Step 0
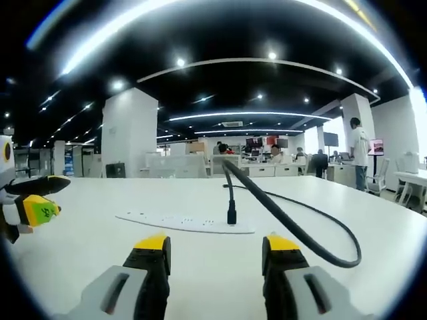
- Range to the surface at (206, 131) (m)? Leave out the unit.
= 5.41
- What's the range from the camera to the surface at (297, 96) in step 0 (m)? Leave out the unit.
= 3.56
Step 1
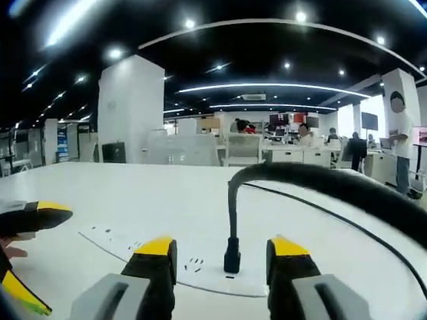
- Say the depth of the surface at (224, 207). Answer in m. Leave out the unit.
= 0.32
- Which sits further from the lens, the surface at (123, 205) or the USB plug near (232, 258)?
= surface at (123, 205)
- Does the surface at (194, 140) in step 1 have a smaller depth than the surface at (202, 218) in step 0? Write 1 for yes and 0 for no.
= 0
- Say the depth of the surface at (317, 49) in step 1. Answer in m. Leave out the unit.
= 2.38
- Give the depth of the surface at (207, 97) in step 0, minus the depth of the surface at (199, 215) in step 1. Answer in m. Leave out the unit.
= 3.70
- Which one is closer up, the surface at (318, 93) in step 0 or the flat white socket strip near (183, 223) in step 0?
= flat white socket strip near (183, 223) in step 0
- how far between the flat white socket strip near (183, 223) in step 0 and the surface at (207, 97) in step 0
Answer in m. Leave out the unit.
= 4.41
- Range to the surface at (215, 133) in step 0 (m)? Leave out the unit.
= 5.64
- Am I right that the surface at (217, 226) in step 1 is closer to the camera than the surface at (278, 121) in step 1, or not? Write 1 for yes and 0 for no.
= 1
